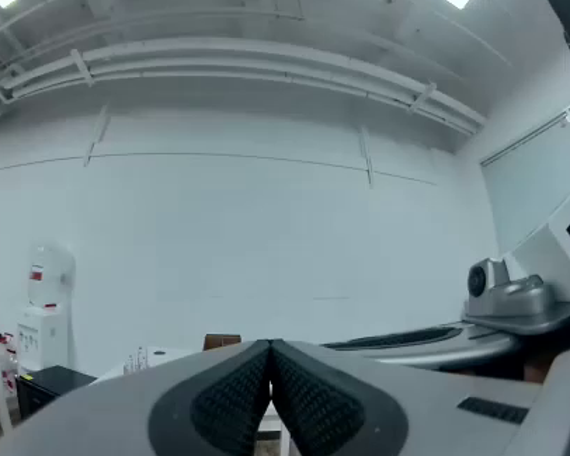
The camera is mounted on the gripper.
> camera to the spot at [104, 94] distance pls
1.55 m
> Camera distance of the spot at [223, 169]?
1.57 m
> Tell me the distance from the viewpoint to the spot at [299, 299].
1.43 m
> Depth check: is the spot at [180, 212] in front of the spot at [333, 190] from the camera's point of view?
yep
> I want to know how far the spot at [333, 190] is from the spot at [299, 299].
0.90 m
